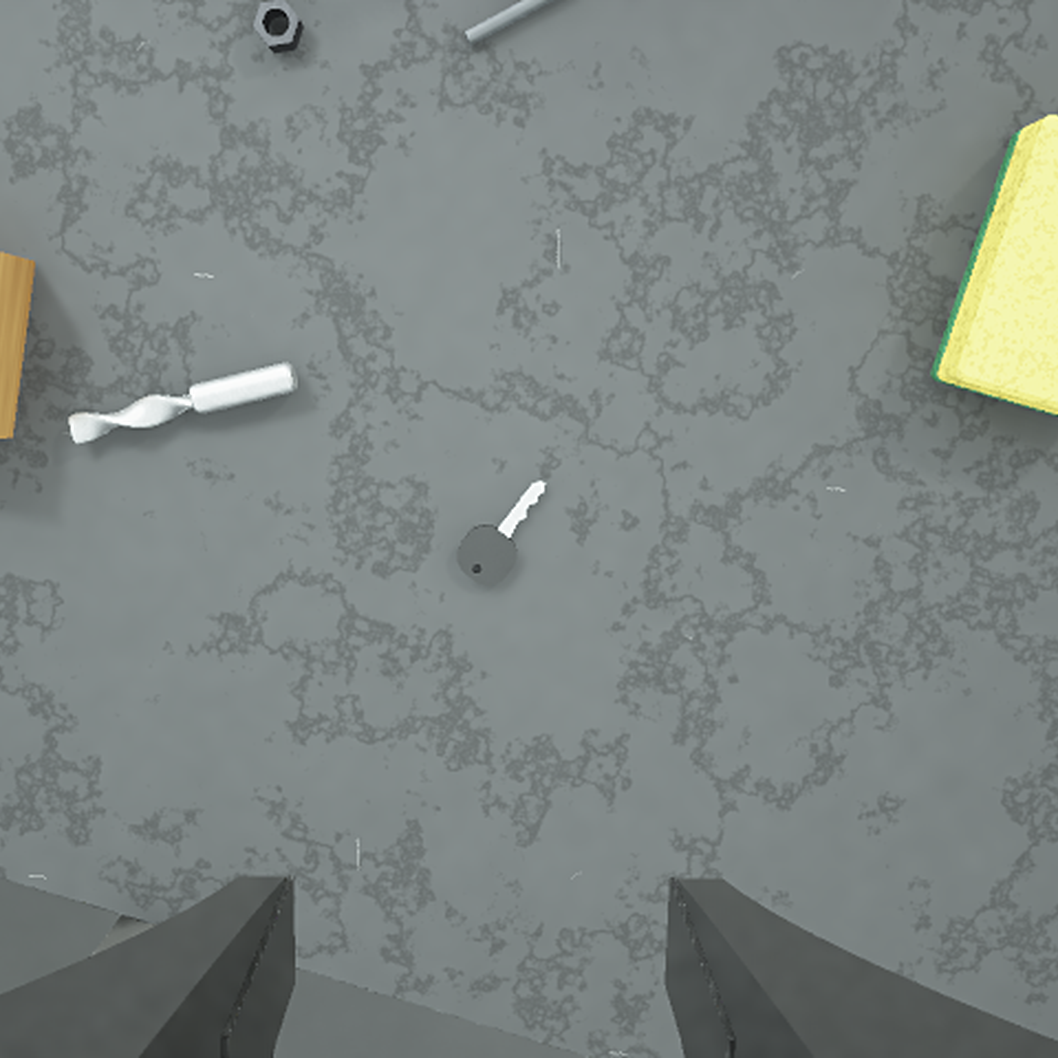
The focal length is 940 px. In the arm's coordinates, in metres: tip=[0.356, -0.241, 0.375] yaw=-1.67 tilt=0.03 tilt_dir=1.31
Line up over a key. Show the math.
Key: at (494, 543)
Where the gripper would land: (505, 531)
Offset right in the image ≈ -0.004 m
Offset up in the image ≈ -0.005 m
Image right, in the arm's axes = (cos(yaw), sin(yaw)) = (cos(-1.67), sin(-1.67)) = (-0.099, -0.995)
Image up, in the arm's axes = (-sin(yaw), cos(yaw)) = (0.995, -0.099)
Move = offset right * image right + offset up * image up = -0.004 * (-0.099, -0.995) + (-0.005) * (0.995, -0.099) = (-0.005, 0.004) m
Goal = tip + move = (0.356, -0.241) + (-0.005, 0.004) = (0.351, -0.237) m
Distance to move = sqrt((-0.005)^2 + 0.004^2) = 0.006 m
Lined up before moving (within 0.02 m)? 0.006 < 0.02, so yes
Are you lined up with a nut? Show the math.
Nut: at (278, 12)
Where the gripper would land: (505, 531)
Offset right in the image ≈ -0.094 m
Offset up in the image ≈ 0.205 m
Image right, in the arm's axes = (cos(yaw), sin(yaw)) = (cos(-1.67), sin(-1.67)) = (-0.099, -0.995)
Image up, in the arm's axes = (-sin(yaw), cos(yaw)) = (0.995, -0.099)
Move = offset right * image right + offset up * image up = -0.094 * (-0.099, -0.995) + 0.205 * (0.995, -0.099) = (0.213, 0.073) m
Goal = tip + move = (0.356, -0.241) + (0.213, 0.073) = (0.569, -0.168) m
Distance to move = sqrt(0.213^2 + 0.073^2) = 0.225 m
Lined up (within 0.02 m)? 0.225 >= 0.02, so no
